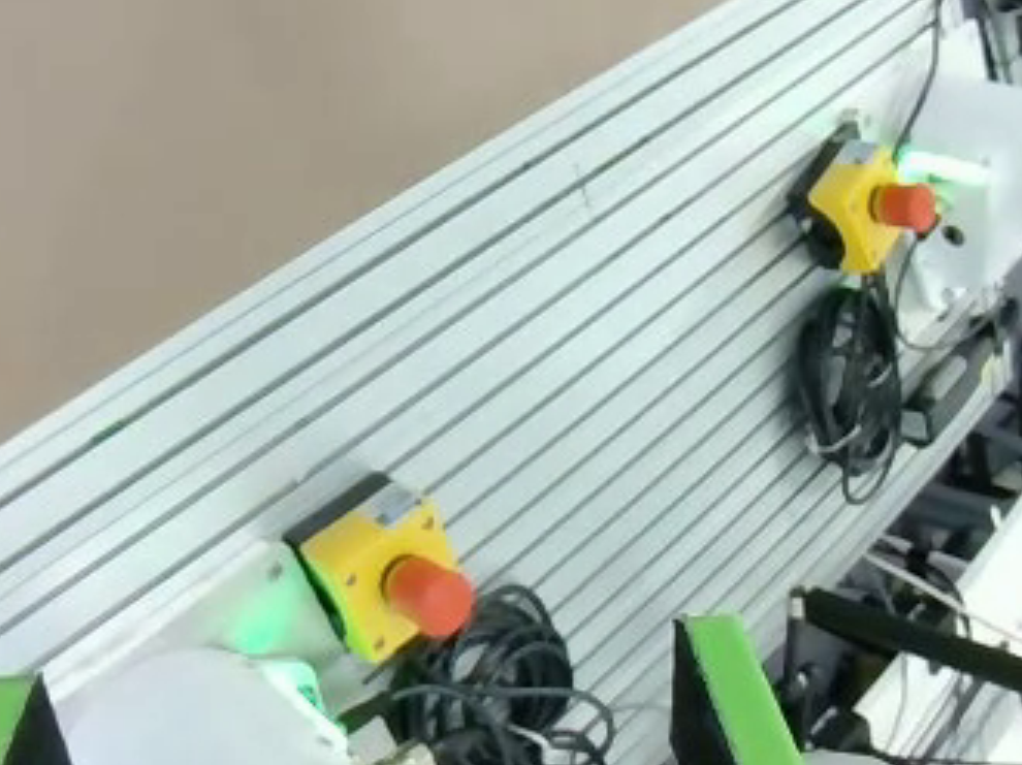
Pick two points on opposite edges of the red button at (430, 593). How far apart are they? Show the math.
Actual size ≈ 5.1 cm
Endpoints: (392, 564), (466, 620)
Size in pixels = √((466 - 392)² + (620 - 564)²) = 93 px
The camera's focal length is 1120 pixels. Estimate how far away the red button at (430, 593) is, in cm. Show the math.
Distance = focal length · actual size / size in pixels = 1120 · 5.1 / 93 = 61.4 cm
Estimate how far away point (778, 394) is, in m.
0.887
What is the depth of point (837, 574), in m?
0.988
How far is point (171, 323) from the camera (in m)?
0.433
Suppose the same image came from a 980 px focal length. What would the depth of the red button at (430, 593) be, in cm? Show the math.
Distance = focal length · actual size / size in pixels = 980 · 5.1 / 93 = 53.7 cm
